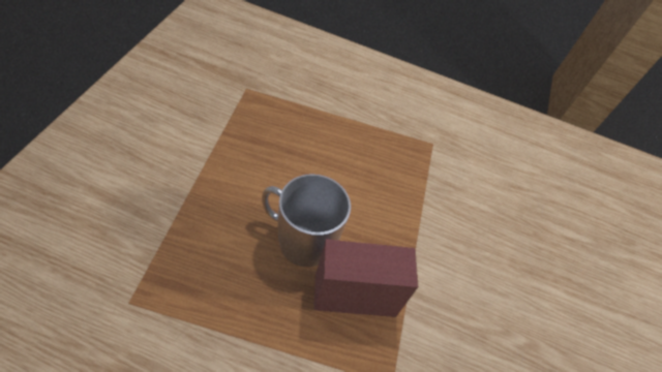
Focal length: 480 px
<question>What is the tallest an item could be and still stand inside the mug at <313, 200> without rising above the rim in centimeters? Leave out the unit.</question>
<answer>10.5</answer>
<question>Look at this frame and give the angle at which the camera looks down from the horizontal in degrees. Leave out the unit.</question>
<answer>54</answer>
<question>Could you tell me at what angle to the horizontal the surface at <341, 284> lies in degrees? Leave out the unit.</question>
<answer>88</answer>
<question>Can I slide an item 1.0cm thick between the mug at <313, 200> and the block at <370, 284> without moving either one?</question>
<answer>no</answer>
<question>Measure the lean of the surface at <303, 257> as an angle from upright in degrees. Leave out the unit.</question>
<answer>5</answer>
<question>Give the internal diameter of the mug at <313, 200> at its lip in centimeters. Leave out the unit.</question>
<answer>8.9</answer>
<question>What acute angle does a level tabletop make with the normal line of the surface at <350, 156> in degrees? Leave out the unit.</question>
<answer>90</answer>
